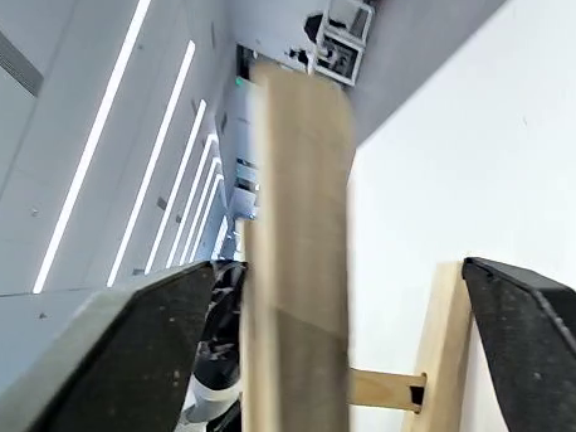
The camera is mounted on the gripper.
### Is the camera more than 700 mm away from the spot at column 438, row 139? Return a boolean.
false

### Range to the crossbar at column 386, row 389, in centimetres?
29.4 cm

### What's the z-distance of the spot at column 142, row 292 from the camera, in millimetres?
66 mm

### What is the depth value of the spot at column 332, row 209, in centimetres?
8.9 cm

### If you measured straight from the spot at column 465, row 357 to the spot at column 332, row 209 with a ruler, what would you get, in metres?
0.261 m

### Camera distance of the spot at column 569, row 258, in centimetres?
22.2 cm

